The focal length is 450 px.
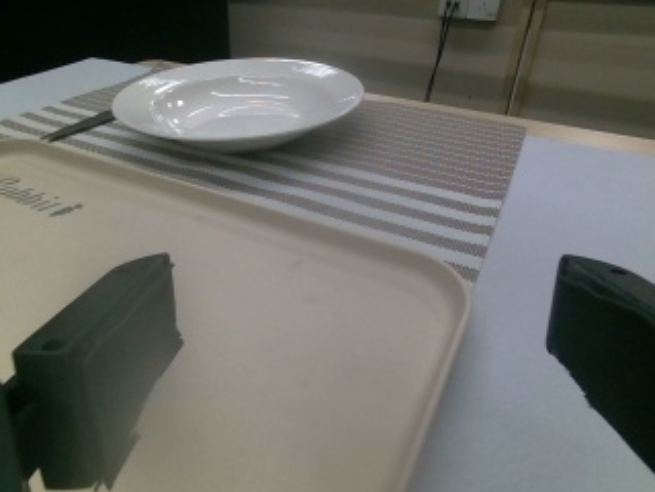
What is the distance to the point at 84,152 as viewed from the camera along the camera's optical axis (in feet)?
1.171

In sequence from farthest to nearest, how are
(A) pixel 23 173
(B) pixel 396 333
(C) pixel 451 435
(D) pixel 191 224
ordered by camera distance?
(A) pixel 23 173
(D) pixel 191 224
(B) pixel 396 333
(C) pixel 451 435

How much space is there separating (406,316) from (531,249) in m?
0.099

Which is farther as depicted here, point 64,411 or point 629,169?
point 629,169

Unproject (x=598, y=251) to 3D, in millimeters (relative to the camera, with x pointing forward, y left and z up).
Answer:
(257, -156, -3)

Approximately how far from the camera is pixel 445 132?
39.0 cm

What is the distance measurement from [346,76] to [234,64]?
0.127 m

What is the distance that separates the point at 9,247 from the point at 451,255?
0.254m

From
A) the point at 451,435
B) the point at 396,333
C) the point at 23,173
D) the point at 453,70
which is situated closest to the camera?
the point at 451,435

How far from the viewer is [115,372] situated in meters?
0.070

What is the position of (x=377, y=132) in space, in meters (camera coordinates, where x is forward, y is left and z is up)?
(0.388, -0.044, 0.099)

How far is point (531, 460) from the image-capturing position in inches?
6.27

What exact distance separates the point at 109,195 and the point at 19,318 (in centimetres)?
11.2

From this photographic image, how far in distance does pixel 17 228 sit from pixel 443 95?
54.18 inches

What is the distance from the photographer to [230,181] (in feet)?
1.045

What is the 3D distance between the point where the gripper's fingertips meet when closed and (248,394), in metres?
0.091

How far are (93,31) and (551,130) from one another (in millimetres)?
1027

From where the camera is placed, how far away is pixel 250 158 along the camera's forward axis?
346 millimetres

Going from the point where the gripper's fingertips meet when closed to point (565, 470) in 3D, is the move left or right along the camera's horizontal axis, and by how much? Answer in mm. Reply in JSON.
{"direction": "right", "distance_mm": 76}

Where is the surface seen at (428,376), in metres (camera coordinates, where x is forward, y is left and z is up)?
(0.182, -0.041, -0.053)

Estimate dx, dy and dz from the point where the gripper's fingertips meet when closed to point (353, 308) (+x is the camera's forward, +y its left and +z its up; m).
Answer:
(0.101, -0.005, -0.023)

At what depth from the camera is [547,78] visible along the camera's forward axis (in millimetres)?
1298

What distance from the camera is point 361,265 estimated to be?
0.782 ft

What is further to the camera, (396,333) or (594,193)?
(594,193)

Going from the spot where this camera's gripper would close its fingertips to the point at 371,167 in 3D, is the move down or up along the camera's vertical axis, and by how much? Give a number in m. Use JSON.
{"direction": "up", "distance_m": 0.066}

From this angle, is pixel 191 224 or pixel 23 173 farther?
pixel 23 173

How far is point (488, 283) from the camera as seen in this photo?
234 mm
